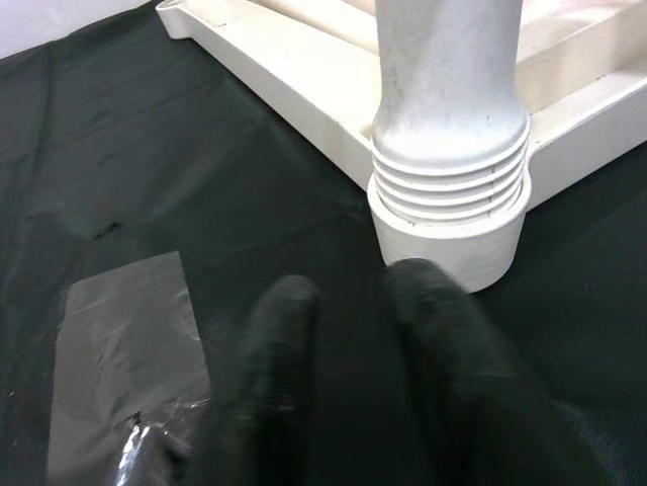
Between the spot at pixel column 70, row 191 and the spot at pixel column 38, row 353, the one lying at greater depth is the spot at pixel column 70, row 191.
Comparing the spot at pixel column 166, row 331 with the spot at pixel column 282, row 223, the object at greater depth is the spot at pixel column 282, row 223.
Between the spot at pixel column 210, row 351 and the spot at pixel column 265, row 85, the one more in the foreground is the spot at pixel column 210, row 351.
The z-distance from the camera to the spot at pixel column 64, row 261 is twenty-three centimetres.
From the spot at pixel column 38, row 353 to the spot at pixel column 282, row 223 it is thirteen centimetres.
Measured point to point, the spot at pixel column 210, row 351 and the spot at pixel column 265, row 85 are seventeen centimetres apart.
